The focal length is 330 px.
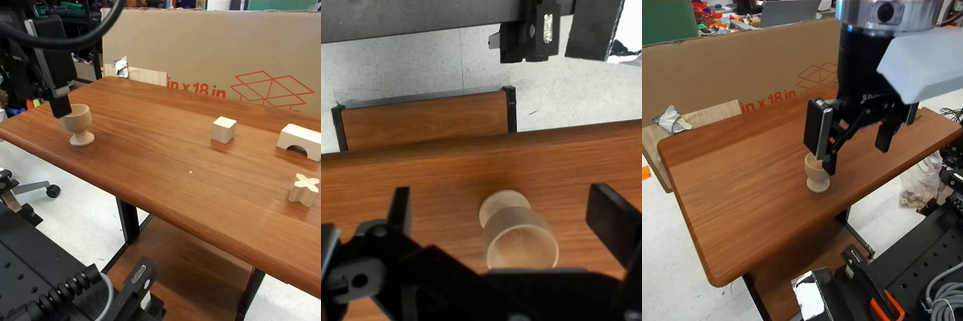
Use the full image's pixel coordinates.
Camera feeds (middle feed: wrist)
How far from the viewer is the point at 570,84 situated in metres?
1.021

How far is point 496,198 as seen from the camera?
0.826 ft

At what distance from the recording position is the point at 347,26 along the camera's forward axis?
249 millimetres

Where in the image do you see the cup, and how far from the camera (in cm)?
(517, 229), 20.9 cm

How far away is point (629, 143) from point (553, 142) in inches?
2.20

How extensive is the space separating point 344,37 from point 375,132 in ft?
2.595

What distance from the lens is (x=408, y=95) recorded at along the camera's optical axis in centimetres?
101.7

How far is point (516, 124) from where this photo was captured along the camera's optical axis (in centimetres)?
103.6

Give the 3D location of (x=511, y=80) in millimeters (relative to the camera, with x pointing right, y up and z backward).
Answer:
(89, 244, -1006)

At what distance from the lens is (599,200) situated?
6.17 inches

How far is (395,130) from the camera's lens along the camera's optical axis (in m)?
1.011

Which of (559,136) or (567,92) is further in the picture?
(567,92)

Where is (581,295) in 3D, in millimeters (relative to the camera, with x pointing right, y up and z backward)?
(26, -36, -90)

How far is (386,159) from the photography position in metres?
0.247

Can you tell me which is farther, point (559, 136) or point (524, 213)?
point (559, 136)

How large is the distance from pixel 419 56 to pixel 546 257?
34.98 inches

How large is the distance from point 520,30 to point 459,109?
746mm
